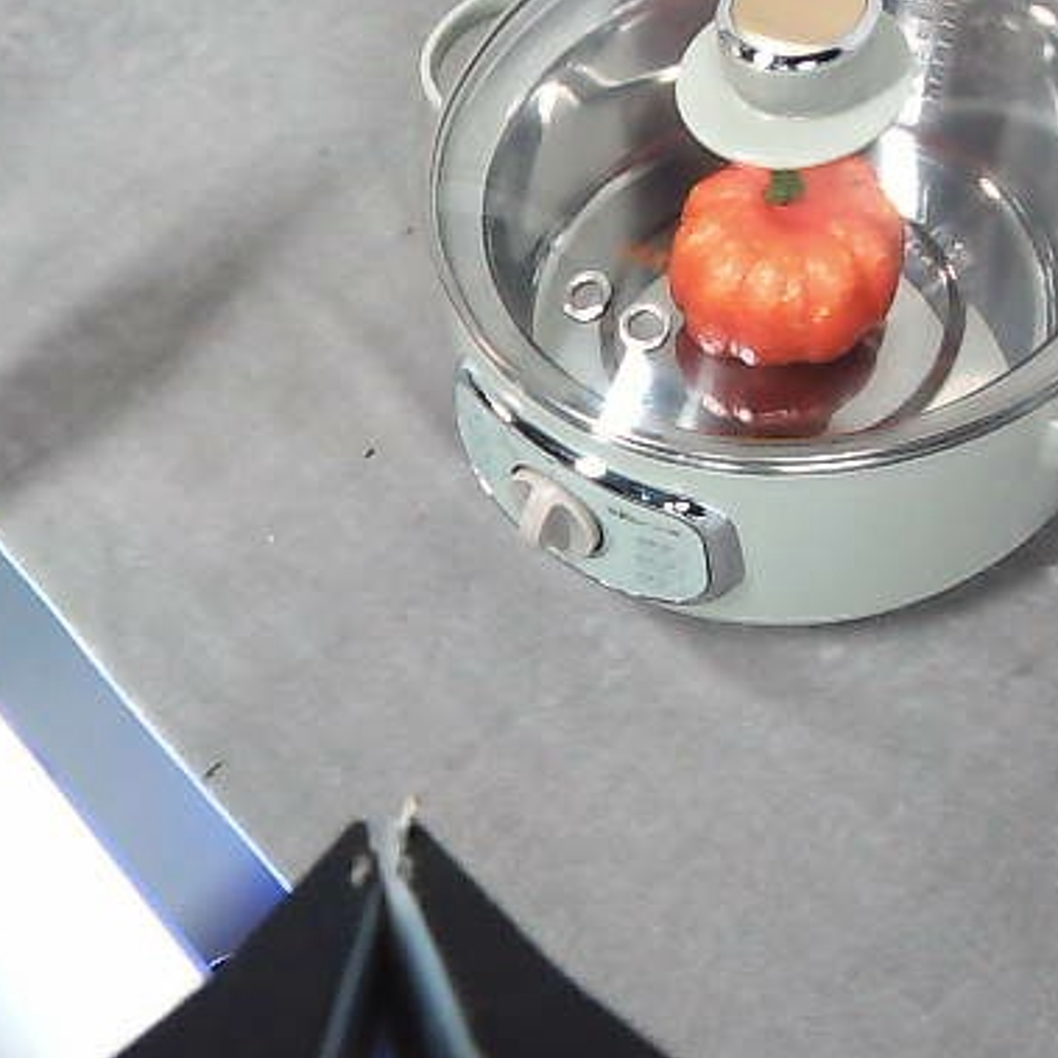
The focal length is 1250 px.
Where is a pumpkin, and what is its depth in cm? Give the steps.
Position in the image: (788, 261)
Endpoints: (665, 269), (902, 258)
Apparent span = √((902 - 665)² + (269 - 258)²) = 237 px
Real span ≈ 8.1 cm
Depth = focal length × real span / apparent span = 1250 × 8.1 / 237 = 42.7 cm
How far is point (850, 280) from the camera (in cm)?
43.5
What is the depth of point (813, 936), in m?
0.444
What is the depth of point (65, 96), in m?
0.708
